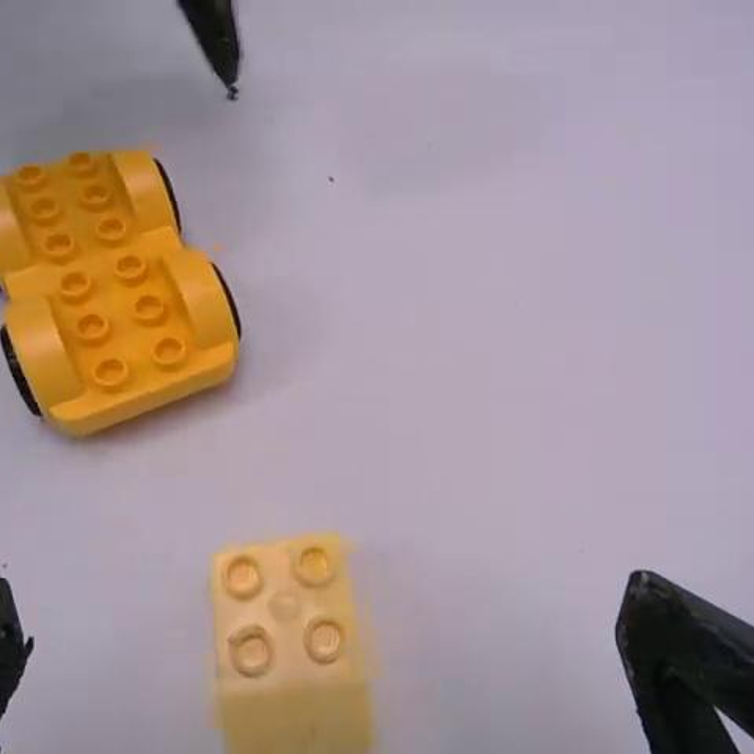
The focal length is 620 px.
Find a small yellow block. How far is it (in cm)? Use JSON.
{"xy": [291, 662], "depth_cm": 12.7}
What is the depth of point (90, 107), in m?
0.246
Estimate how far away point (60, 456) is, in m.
0.170
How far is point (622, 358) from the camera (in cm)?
20.3
